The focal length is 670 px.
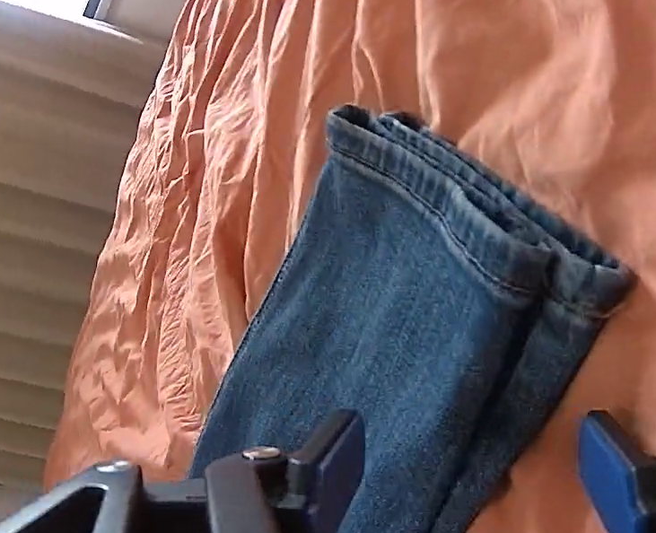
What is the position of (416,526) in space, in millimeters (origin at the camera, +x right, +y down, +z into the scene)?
(26, 83, 202)

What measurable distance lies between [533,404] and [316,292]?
0.386 feet

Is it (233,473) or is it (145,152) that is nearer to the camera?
(233,473)

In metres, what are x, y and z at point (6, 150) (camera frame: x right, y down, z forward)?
(-0.778, -0.266, 1.452)

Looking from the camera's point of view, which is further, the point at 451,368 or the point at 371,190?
the point at 371,190

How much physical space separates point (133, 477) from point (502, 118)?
187 mm

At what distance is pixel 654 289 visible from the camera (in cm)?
15.7

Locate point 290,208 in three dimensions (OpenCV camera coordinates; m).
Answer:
(-0.022, -0.033, 0.385)

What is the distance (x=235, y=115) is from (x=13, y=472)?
1833 mm

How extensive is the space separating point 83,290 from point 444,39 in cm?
158.3

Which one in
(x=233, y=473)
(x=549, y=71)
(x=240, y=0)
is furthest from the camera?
(x=240, y=0)

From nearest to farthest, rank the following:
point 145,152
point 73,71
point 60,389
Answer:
point 145,152, point 73,71, point 60,389

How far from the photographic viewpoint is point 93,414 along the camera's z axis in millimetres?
812

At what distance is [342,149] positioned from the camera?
288 millimetres

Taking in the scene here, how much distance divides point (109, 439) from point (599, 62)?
0.640 meters

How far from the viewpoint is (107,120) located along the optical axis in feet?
4.931

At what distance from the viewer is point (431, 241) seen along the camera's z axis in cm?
22.3

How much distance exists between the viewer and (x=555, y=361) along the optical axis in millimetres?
178

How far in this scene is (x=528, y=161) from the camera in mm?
212

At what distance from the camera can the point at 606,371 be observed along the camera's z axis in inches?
6.51

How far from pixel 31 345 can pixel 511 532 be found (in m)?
1.772

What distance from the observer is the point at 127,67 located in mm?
1460

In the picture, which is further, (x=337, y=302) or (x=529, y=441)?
(x=337, y=302)
